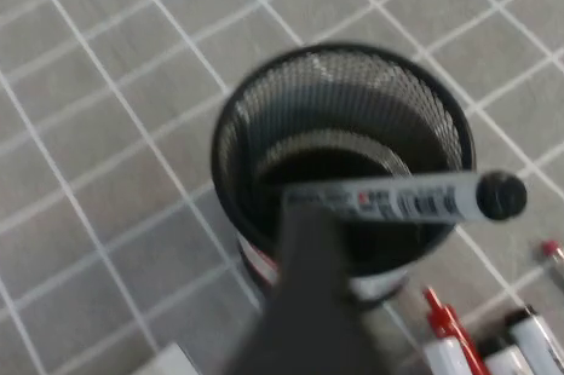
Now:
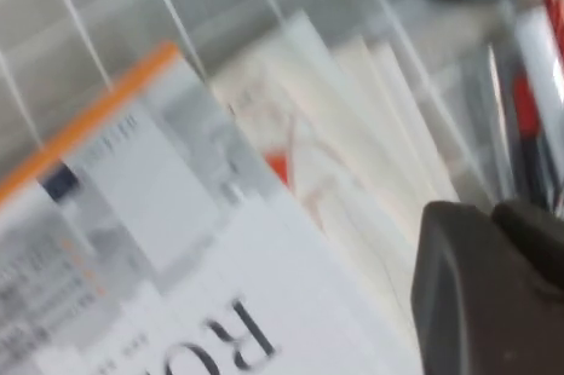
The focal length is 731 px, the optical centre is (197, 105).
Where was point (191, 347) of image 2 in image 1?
out of view
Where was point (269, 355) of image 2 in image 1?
out of view
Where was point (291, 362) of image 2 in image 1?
out of view
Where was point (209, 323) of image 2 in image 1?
out of view
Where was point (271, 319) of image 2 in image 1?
out of view
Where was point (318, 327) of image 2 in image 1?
out of view
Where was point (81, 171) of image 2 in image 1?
out of view
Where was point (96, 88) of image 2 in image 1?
out of view
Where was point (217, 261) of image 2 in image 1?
out of view
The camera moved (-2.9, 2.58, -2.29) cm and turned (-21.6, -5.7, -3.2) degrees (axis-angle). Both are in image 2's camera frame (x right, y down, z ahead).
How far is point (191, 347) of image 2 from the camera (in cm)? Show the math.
Same point in image 1: out of view, so can't triangulate
Estimated depth ~ 32.0 cm
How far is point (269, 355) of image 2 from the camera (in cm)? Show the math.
Same point in image 1: out of view, so can't triangulate
Estimated depth ~ 31.3 cm
